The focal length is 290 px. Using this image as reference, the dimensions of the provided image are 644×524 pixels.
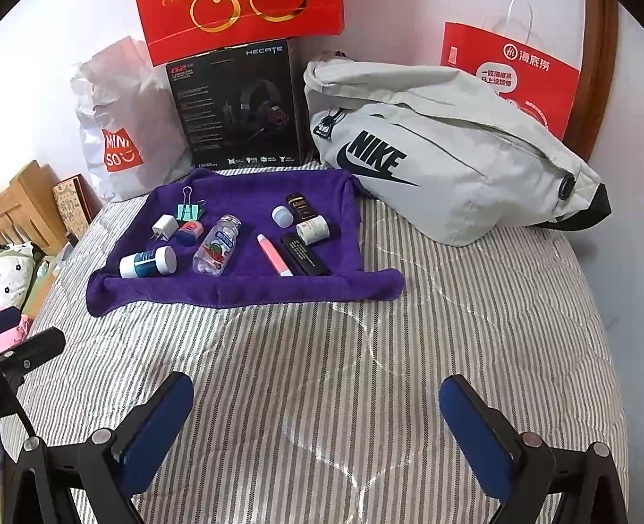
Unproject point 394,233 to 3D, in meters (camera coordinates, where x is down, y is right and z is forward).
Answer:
(-0.039, 0.097, 0.378)

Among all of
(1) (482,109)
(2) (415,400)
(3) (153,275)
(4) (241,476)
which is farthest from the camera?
(3) (153,275)

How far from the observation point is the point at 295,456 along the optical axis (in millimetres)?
204

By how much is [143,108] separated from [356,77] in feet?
1.113

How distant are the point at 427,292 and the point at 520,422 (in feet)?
0.584

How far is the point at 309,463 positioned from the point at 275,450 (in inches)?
1.22

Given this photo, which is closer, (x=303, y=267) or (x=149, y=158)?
(x=303, y=267)

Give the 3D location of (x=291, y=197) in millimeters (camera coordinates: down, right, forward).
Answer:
(-94, -45, 416)

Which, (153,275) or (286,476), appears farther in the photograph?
(153,275)

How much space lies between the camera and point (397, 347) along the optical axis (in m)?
0.270

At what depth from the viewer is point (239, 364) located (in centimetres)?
26.7

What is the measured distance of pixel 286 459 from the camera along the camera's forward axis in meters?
0.203

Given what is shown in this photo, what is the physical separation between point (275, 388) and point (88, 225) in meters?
0.863

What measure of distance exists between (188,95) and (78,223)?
0.651m

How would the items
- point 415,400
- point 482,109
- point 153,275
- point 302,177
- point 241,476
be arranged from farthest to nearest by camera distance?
1. point 302,177
2. point 153,275
3. point 482,109
4. point 415,400
5. point 241,476

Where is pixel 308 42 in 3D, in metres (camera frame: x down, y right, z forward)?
(-0.378, -0.022, 0.393)

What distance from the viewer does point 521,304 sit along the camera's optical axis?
29.1 cm

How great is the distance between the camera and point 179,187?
0.431 metres

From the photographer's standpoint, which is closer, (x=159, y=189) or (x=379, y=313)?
(x=379, y=313)

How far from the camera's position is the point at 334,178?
41.3 cm

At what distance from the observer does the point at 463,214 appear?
30.7cm

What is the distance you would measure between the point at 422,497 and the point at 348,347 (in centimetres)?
16.1

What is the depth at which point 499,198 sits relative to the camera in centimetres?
26.9
